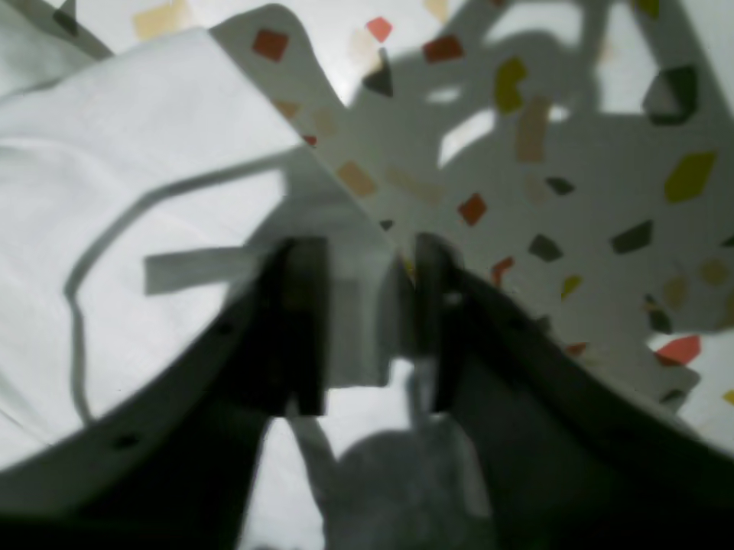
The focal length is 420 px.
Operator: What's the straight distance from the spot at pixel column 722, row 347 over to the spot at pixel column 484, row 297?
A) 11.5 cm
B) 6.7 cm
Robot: A) 11.5 cm
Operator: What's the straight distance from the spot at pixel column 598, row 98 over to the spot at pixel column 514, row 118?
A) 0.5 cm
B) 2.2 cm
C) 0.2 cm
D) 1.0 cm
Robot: B) 2.2 cm
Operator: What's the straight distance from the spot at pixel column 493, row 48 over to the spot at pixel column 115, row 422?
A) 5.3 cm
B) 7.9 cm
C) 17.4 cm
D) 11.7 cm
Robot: D) 11.7 cm
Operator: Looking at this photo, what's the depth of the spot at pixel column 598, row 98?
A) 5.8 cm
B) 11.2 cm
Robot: B) 11.2 cm
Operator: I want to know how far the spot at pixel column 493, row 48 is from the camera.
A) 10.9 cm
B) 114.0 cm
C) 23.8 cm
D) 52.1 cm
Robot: A) 10.9 cm
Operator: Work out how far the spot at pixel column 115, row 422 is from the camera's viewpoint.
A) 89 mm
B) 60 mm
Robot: B) 60 mm
